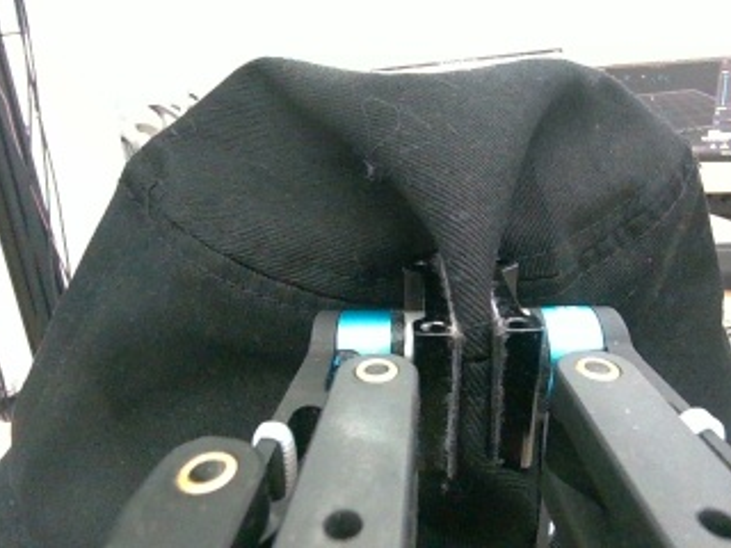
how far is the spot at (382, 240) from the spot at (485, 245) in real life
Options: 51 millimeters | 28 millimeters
28 millimeters
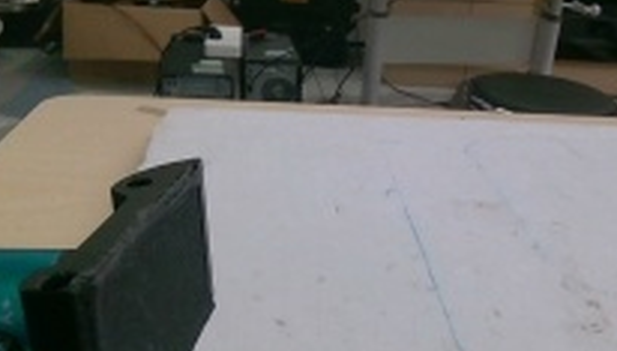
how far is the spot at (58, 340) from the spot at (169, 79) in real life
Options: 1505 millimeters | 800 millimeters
1505 millimeters
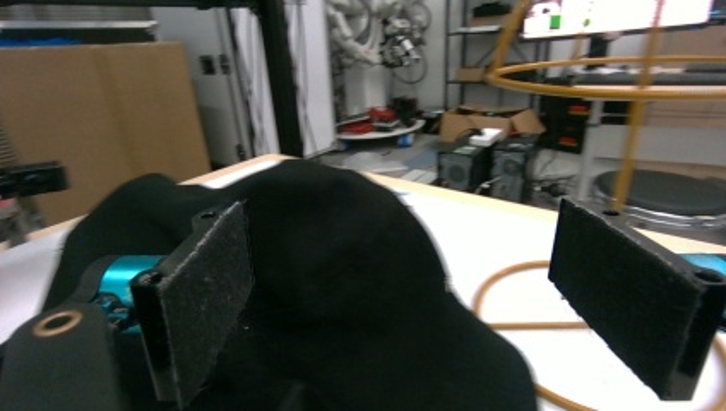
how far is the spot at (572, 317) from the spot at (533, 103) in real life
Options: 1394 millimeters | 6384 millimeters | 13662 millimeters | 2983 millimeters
2983 millimeters
